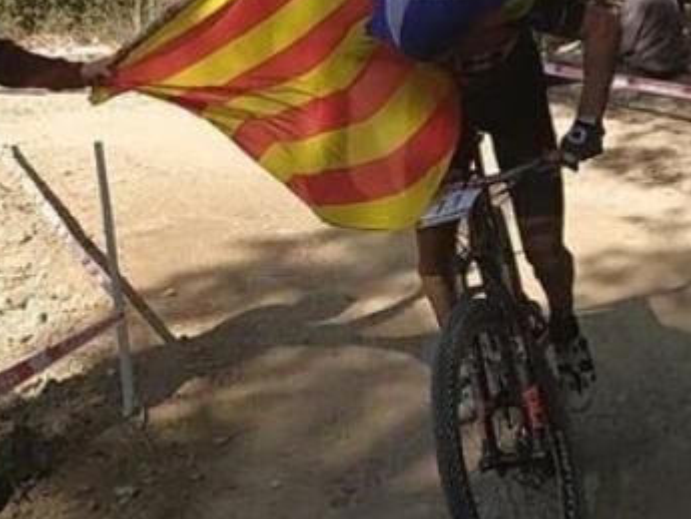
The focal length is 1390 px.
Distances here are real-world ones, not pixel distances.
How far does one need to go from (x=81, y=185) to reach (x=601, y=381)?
3.95 metres

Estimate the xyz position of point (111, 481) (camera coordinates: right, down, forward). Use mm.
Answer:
(-807, 765, 4791)

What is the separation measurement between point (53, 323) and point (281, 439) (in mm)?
1579

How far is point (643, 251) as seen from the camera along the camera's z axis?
680 centimetres

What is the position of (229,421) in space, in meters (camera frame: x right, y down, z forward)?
(-0.43, 0.60, 5.16)

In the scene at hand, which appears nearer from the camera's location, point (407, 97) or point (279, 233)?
point (407, 97)

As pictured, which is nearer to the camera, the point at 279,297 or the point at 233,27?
the point at 233,27

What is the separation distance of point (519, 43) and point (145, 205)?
3.93 m

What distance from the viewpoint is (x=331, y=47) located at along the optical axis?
451 centimetres

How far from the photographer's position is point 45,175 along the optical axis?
8420mm

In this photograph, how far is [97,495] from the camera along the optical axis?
15.5 ft

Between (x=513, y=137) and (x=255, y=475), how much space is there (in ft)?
4.85

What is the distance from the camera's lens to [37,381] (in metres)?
5.50

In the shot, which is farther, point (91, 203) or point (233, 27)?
point (91, 203)

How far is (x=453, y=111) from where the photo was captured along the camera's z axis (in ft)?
13.4

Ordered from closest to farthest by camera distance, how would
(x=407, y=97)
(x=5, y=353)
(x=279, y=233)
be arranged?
(x=407, y=97)
(x=5, y=353)
(x=279, y=233)

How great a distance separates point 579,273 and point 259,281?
1.50m

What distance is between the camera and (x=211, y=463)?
16.0 feet

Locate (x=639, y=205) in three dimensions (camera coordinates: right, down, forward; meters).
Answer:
(1.59, -0.29, 7.55)

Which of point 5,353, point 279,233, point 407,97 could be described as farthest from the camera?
point 279,233

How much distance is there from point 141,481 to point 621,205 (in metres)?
3.72

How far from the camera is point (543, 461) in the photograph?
3.97 meters

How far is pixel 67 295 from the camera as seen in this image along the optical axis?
641 centimetres
